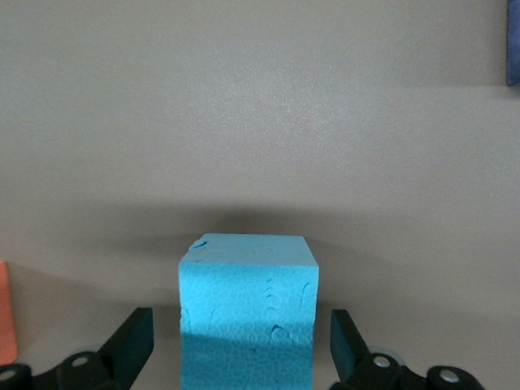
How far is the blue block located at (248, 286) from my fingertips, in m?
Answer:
about 0.045 metres
